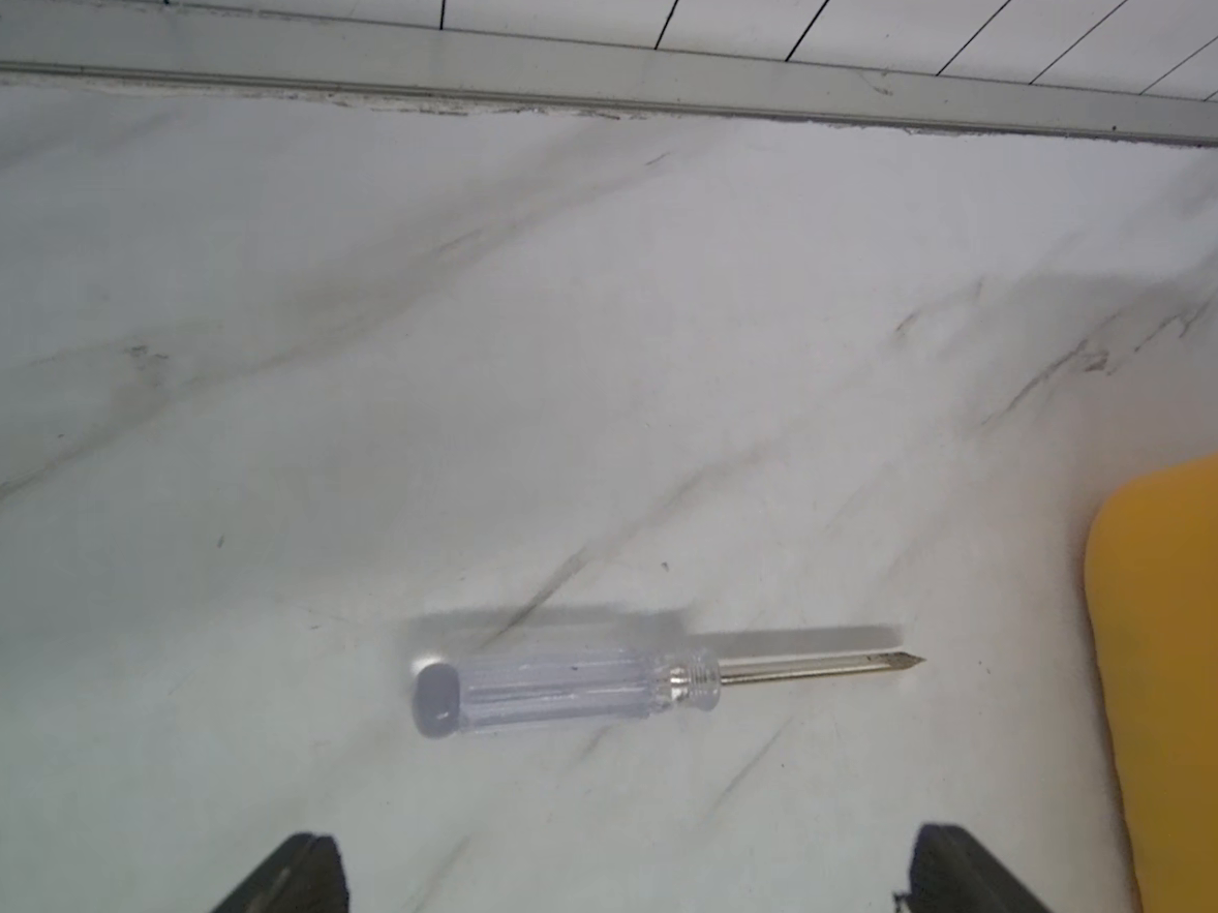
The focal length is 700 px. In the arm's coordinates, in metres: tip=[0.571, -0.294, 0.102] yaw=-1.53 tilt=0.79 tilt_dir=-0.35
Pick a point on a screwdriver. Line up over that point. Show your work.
Screwdriver: pixel (500, 689)
Going straight down, the gripper lands at: (483, 765)
Gap right in the image ≈ 0.004 m
Gap up in the image ≈ 0.016 m
Image right, in the arm's axes = (cos(yaw), sin(yaw)) = (cos(-1.53), sin(-1.53)) = (0.041, -0.999)
Image up, in the arm's axes = (-sin(yaw), cos(yaw)) = (0.999, 0.041)
Move = gap right × image right + gap up × image up = 0.004 × (0.041, -0.999) + 0.016 × (0.999, 0.041) = (0.016, -0.003) m
Goal = tip + move = (0.571, -0.294) + (0.016, -0.003) = (0.587, -0.297) m
Distance to move = √(0.016² + (-0.003)²) = 0.016 m
Lined up before the move (within 0.02 m)? 0.016 < 0.02, so yes
